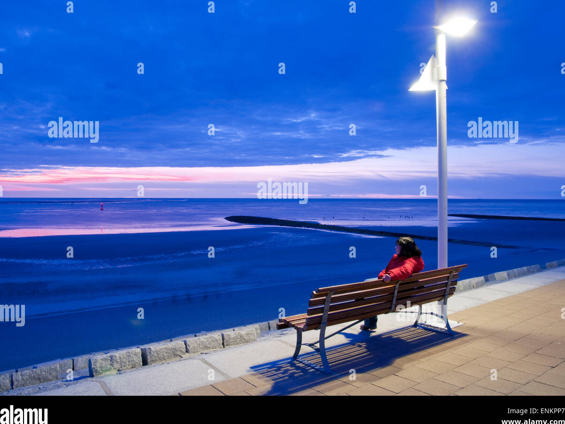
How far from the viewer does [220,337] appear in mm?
5504

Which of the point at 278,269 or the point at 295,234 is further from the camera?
the point at 295,234

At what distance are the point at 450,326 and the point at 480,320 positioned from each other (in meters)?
0.79

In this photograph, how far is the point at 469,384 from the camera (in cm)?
409

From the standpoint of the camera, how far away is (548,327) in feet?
19.6

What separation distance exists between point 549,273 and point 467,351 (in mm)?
7461

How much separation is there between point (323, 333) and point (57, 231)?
2932 centimetres

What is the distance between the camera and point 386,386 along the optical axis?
13.3 feet

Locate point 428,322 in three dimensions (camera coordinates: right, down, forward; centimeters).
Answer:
(225, 169, 619)

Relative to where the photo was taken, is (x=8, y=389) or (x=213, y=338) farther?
(x=213, y=338)

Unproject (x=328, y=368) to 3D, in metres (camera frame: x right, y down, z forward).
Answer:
(0.51, 1.72, 4.41)

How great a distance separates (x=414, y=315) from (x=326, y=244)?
1519 cm

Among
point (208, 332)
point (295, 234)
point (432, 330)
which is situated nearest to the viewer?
point (432, 330)

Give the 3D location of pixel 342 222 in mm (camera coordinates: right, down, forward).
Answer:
(6258, 1066, 41964)

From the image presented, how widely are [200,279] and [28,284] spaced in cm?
506

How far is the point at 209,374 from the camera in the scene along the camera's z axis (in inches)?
173

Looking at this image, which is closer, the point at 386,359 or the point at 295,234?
the point at 386,359

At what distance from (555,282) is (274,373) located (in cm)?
813

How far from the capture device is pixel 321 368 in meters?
4.53

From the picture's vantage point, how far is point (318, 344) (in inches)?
210

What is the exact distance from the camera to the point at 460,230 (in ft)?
103

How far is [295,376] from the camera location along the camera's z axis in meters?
4.36
